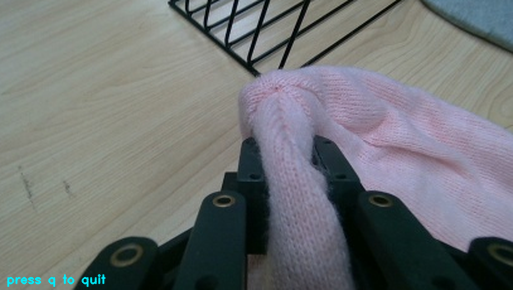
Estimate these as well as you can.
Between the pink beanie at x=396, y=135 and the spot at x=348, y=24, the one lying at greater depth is the spot at x=348, y=24.
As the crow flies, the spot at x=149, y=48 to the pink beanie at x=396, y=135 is 21.6 cm.
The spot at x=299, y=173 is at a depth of 7.9 cm.
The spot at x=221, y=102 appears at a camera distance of 21.2 cm.
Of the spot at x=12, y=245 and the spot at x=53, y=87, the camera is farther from the spot at x=53, y=87.
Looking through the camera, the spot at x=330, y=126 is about 13.6 cm away.
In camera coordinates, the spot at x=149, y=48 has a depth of 24.7 cm.
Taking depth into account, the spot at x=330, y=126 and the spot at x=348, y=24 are 16.5 cm apart.
